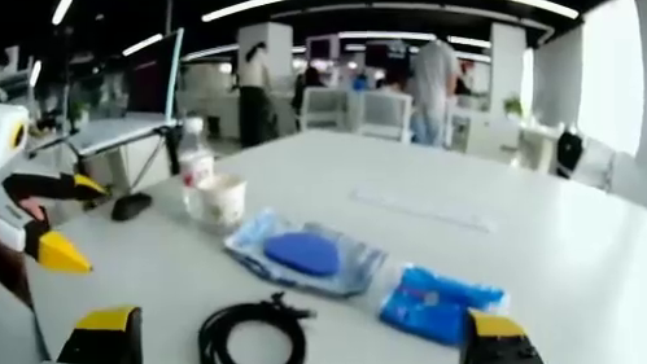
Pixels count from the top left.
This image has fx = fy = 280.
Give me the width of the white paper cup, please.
approximately 7 centimetres

